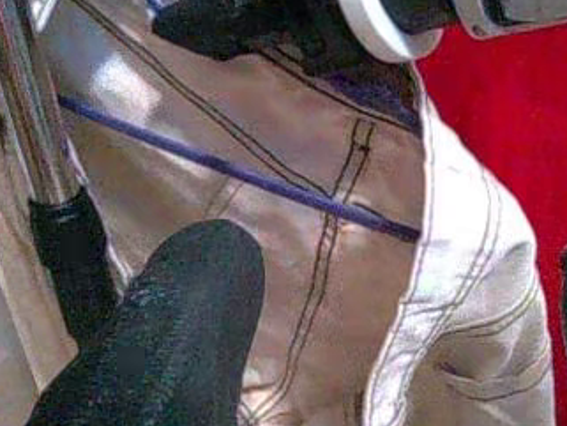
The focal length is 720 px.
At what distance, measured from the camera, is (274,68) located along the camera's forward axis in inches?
12.42

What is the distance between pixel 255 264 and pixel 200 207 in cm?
26.7

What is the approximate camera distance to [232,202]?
355 millimetres

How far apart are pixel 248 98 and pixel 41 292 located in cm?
16.0

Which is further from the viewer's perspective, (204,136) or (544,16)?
(204,136)

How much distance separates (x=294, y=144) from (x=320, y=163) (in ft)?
0.049

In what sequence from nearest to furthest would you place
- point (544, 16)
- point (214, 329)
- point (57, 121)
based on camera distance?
point (214, 329) → point (544, 16) → point (57, 121)

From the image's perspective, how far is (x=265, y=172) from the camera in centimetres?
34.0

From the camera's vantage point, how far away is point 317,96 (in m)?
0.313

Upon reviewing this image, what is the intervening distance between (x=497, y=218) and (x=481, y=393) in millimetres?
112

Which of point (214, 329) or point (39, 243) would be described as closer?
point (214, 329)

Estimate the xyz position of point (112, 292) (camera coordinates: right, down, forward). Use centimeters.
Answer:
(-8.6, 4.0, 37.5)

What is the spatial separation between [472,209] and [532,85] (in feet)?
0.750

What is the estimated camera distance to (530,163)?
0.468 metres

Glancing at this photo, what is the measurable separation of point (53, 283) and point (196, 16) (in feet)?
0.545

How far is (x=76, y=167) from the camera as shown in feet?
1.099

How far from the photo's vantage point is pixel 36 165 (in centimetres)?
32.7

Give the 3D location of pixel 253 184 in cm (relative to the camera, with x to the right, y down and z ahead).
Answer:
(-1.3, -1.3, 33.9)

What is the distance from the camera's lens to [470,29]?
0.758 feet

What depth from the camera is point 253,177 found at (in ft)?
1.103

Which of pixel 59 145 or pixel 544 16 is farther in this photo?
pixel 59 145

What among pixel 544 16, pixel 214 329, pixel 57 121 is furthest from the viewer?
pixel 57 121

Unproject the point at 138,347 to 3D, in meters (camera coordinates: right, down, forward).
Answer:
(-0.014, 0.013, 0.071)
